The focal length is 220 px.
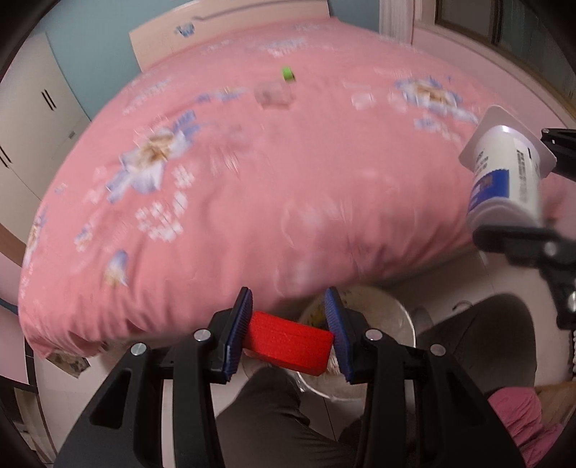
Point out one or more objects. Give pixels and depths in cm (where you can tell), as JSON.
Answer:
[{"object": "red block", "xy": [288, 340], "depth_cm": 8.9}, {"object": "white trash bin", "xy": [392, 317], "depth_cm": 42.7}, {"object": "pink floral bed", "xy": [252, 187], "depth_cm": 22.6}, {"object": "wardrobe", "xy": [32, 119]}, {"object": "white yogurt cup", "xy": [508, 176]}]

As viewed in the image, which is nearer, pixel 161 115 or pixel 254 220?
pixel 254 220

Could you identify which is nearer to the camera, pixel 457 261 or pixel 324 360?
pixel 324 360

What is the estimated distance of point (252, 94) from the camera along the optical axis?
382mm

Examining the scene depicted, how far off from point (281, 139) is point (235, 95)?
0.753 feet

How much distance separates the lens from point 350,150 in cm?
23.2

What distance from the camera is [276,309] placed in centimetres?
21.4

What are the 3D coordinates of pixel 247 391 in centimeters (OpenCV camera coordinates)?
(-8.6, 30.3, 35.7)

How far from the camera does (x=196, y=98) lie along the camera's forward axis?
1.318 ft

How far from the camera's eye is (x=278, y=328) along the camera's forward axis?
0.092 metres

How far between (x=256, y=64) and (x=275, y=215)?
62.3 centimetres

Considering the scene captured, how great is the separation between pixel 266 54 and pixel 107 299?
0.849 meters

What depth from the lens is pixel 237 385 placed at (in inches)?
22.72

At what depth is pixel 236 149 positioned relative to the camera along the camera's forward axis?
0.929 ft

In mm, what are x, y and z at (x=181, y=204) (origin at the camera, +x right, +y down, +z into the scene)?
(-130, -41, 239)

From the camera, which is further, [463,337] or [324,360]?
[463,337]

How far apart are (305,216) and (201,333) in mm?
143

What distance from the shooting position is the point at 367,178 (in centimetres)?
20.1
